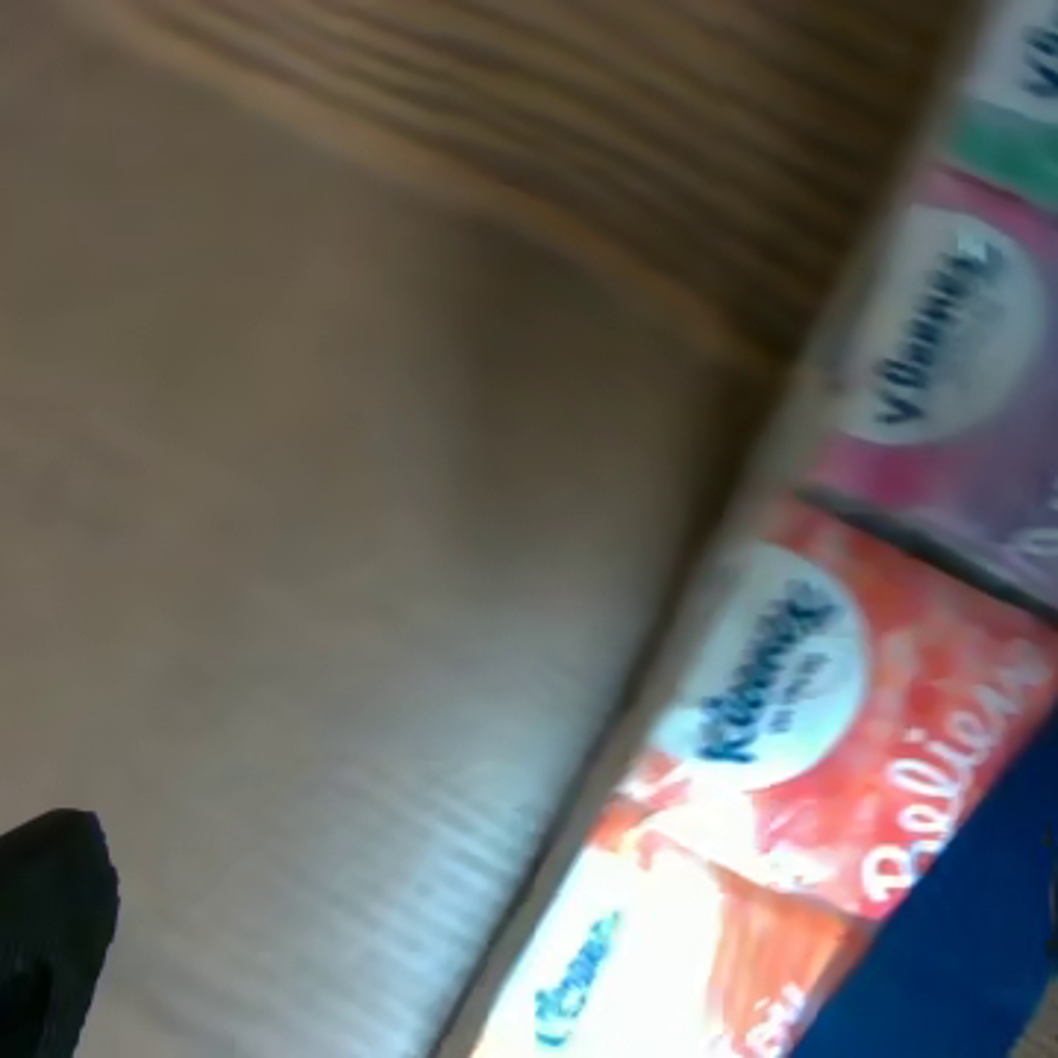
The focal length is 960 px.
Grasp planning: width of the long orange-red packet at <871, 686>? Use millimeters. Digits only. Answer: 46
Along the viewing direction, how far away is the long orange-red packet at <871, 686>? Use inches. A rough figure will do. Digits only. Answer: 5
